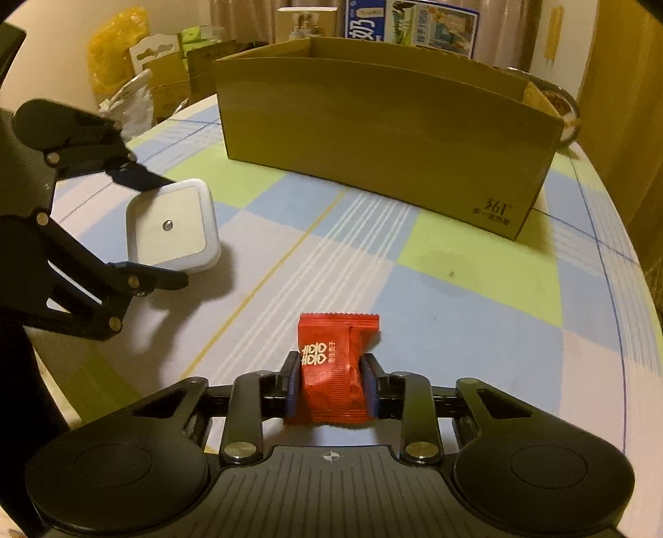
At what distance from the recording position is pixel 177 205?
0.18 m

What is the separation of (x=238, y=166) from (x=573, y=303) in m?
0.36

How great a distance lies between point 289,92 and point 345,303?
0.641 ft

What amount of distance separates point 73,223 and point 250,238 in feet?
0.75

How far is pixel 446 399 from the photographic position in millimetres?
83

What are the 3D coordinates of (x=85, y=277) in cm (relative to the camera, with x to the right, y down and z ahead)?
(-11.8, -0.3, 11.4)

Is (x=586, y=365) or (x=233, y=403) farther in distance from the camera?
(x=586, y=365)

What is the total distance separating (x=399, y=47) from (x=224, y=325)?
40.1cm

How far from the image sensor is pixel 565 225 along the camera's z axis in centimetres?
27.5

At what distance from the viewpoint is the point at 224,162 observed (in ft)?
1.06

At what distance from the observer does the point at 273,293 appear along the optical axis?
20.2cm

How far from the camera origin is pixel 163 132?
1.342ft

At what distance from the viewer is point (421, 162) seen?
0.24 metres

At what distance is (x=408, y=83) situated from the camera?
0.19 m

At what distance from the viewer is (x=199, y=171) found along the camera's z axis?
31.1 centimetres

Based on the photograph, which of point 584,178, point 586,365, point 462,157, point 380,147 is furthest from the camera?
point 584,178

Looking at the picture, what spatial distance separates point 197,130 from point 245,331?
0.38 meters

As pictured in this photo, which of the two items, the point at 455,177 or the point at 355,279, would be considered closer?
the point at 355,279

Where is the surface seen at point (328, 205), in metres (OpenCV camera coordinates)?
(-0.002, -0.070, 0.270)

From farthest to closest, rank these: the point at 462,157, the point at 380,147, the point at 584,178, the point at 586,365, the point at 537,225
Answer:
the point at 584,178, the point at 537,225, the point at 380,147, the point at 462,157, the point at 586,365

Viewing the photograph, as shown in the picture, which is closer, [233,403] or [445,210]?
[233,403]

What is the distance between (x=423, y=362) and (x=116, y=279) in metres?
0.17

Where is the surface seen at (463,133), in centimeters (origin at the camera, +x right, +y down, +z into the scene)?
(10.2, -11.6, 20.2)
